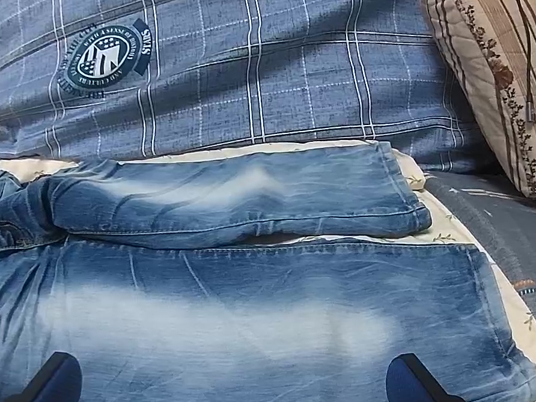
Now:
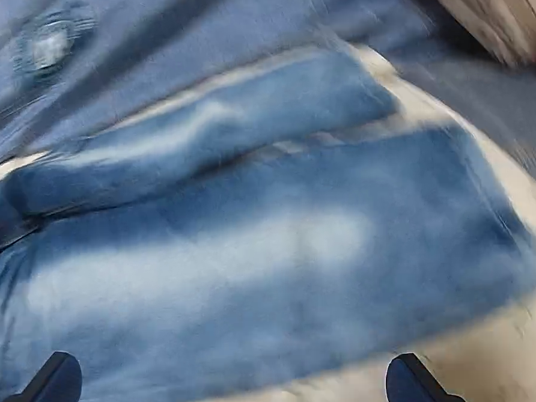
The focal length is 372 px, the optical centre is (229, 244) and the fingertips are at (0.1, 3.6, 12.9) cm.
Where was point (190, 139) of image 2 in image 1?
[233, 201]
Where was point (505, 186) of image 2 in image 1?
[507, 312]
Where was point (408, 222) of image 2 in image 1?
[425, 332]
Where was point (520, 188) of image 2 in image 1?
[519, 317]
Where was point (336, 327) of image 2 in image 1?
out of view
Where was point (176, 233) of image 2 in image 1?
[211, 293]
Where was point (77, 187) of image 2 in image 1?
[112, 216]
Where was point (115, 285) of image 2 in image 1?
[140, 327]
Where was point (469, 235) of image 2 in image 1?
[473, 352]
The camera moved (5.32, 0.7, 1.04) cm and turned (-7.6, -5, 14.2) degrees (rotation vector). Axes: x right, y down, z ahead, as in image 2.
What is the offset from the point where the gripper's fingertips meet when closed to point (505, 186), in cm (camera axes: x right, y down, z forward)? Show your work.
Match in image 1: (507, 312)
Lens distortion: too large to triangulate
Depth by eye ≈ 20.3 cm
Right of the camera ≈ 19.1 cm
Down from the camera ≈ -4.0 cm
Offset = (right, down, depth) - fingertips = (19.1, -4.0, 20.3) - (0.1, 3.6, 12.9) = (19.0, -7.6, 7.4) cm
Would the fingertips close on that exact spot? no
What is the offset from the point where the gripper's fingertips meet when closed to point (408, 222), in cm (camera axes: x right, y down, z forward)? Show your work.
Match in image 1: (425, 332)
Lens distortion: too large to triangulate
Depth by eye ≈ 20.4 cm
Right of the camera ≈ 10.7 cm
Down from the camera ≈ -1.3 cm
Offset = (right, down, depth) - fingertips = (10.7, -1.3, 20.4) - (0.1, 3.6, 12.9) = (10.6, -4.9, 7.5) cm
Would the fingertips close on that exact spot? no
